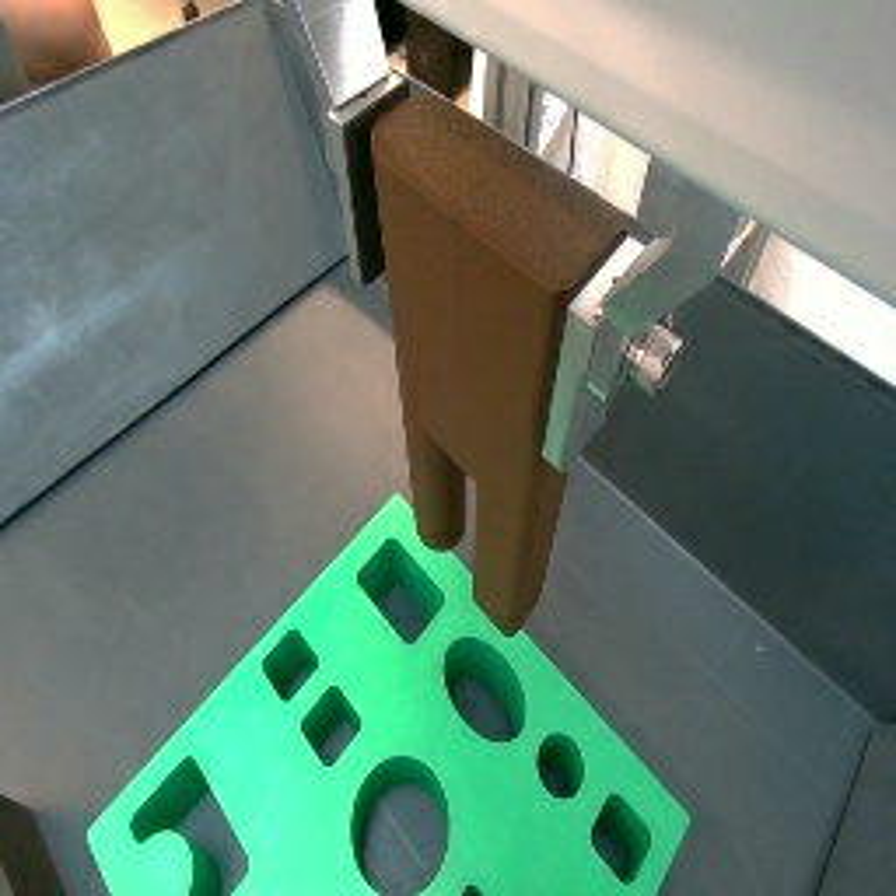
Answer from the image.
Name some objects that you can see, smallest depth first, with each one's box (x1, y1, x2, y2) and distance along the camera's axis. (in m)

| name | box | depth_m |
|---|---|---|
| dark brown block | [374, 98, 623, 634] | 0.115 |
| green board with holes | [88, 497, 690, 896] | 0.328 |

